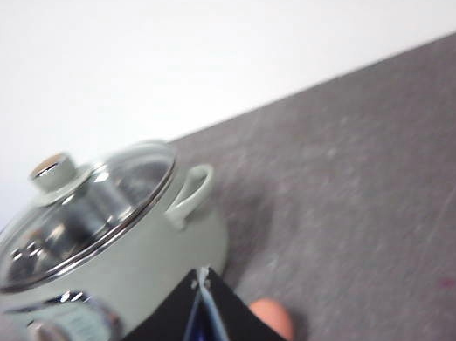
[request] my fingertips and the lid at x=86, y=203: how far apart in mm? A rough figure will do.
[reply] I estimate 313 millimetres.
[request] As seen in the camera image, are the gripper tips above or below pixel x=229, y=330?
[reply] The gripper tips appear above pixel x=229, y=330 in the camera image.
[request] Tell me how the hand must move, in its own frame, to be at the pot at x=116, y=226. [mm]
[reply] Move the gripper 71 millimetres left, 65 millimetres down and 184 millimetres forward.
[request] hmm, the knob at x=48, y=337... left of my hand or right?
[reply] Left, no doubt.
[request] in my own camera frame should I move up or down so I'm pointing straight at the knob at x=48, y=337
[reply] It's down.
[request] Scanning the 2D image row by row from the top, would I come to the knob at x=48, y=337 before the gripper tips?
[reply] No.
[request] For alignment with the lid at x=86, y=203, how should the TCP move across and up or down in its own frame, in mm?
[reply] It's 122 millimetres left and 81 millimetres down.
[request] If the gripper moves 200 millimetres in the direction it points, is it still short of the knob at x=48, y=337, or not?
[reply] no
